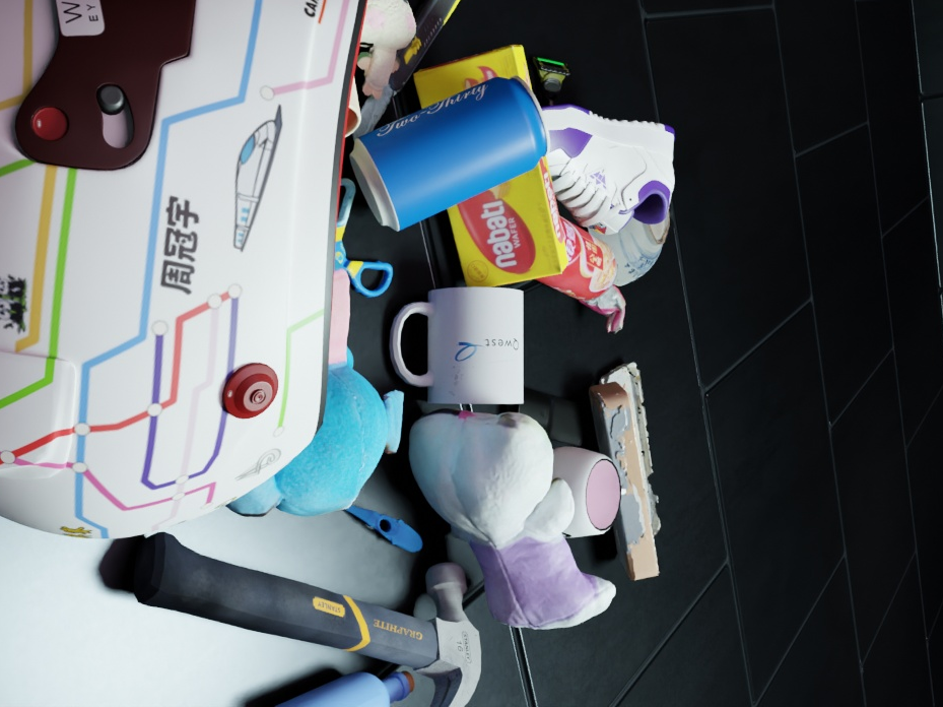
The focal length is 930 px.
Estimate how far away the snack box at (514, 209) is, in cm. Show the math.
Endpoints: (464, 58), (520, 283)
Actual size ≈ 20.5 cm
Size in pixels = sqrt((520 - 464)^2 + (283 - 58)^2) = 232 px
Distance from the camera = focal length * actual size / size in pixels = 930 * 20.5 / 232 = 82.2 cm
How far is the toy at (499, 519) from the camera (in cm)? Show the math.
Endpoints: (460, 411), (556, 628)
Actual size ≈ 20.0 cm
Size in pixels = sqrt((556 - 460)^2 + (628 - 411)^2) = 237 px
Distance from the camera = focal length * actual size / size in pixels = 930 * 20.0 / 237 = 78.5 cm
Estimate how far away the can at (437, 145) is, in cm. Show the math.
Endpoints: (362, 192), (541, 109)
Actual size ≈ 15.7 cm
Size in pixels = sqrt((541 - 362)^2 + (192 - 109)^2) = 197 px
Distance from the camera = focal length * actual size / size in pixels = 930 * 15.7 / 197 = 74.1 cm
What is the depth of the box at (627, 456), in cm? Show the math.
Endpoints: (613, 369), (641, 579)
Actual size ≈ 24.0 cm
Size in pixels = sqrt((641 - 613)^2 + (579 - 369)^2) = 212 px
Distance from the camera = focal length * actual size / size in pixels = 930 * 24.0 / 212 = 105.3 cm
